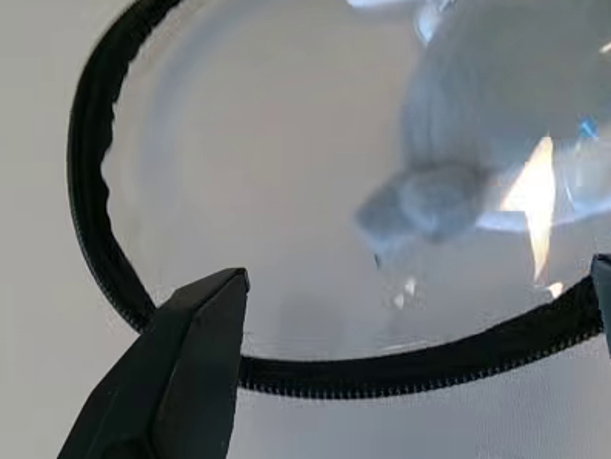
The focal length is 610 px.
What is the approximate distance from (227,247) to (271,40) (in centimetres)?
8.1

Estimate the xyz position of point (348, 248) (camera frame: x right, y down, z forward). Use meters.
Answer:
(0.014, 0.006, 0.201)

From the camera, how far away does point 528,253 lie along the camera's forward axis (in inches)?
7.12

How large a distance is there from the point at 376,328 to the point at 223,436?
92 millimetres

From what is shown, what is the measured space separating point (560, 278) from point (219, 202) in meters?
0.118

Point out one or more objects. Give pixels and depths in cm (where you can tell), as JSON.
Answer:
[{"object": "pale pom-pom charm", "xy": [425, 199], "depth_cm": 19.4}, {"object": "clear panel", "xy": [270, 153]}]

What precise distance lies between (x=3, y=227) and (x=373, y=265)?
14.3 centimetres

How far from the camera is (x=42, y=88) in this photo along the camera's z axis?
0.258 meters

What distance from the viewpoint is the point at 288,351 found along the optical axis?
197 mm

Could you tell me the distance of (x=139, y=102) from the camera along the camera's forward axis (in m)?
0.243

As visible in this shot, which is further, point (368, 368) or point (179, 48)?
point (179, 48)

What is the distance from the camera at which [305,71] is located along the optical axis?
22.7 cm

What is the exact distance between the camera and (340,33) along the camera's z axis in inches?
8.94

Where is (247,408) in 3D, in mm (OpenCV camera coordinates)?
(-18, 57, 195)

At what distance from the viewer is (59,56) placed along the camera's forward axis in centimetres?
26.1

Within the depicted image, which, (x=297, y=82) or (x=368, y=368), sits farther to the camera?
(x=297, y=82)

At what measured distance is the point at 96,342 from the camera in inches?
8.56
